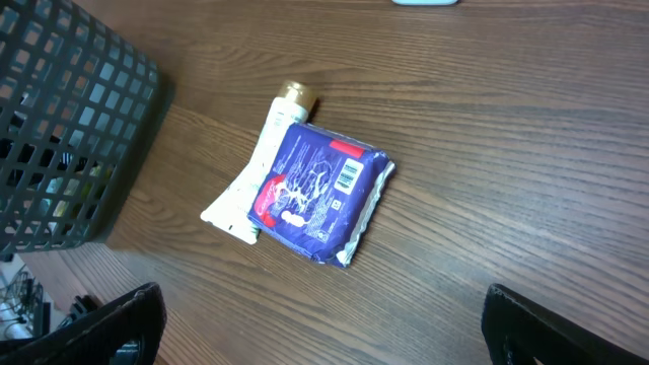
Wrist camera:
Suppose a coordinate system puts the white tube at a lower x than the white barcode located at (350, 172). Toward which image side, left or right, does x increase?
Right
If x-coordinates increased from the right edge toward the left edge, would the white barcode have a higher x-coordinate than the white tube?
No
